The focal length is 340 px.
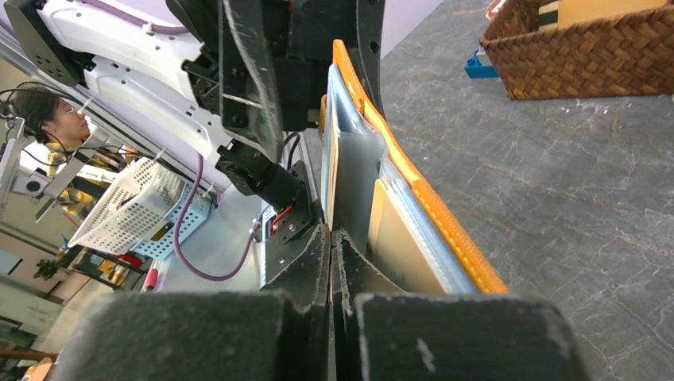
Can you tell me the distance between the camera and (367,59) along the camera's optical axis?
8.44 inches

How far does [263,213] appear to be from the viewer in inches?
25.29

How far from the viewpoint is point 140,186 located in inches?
41.55

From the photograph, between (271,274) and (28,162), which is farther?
(28,162)

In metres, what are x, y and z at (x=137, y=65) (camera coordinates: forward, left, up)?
(0.377, 0.218, 0.140)

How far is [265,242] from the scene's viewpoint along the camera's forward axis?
562 millimetres

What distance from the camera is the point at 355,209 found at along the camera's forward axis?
12.3 centimetres

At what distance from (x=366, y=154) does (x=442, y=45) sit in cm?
53.1

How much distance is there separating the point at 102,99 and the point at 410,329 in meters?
0.882

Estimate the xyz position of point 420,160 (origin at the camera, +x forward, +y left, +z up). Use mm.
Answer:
(426, -105, 38)

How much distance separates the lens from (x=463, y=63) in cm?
48.9

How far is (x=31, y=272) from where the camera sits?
14.373 ft

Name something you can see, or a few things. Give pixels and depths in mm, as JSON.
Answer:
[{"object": "thin grey-blue leaf", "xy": [354, 178], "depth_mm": 119}]

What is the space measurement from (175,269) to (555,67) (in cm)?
80.5

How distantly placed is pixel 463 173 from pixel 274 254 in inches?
11.69

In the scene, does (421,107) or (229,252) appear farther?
(229,252)

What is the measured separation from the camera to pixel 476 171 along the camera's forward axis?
352 millimetres

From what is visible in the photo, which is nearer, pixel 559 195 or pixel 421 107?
pixel 559 195
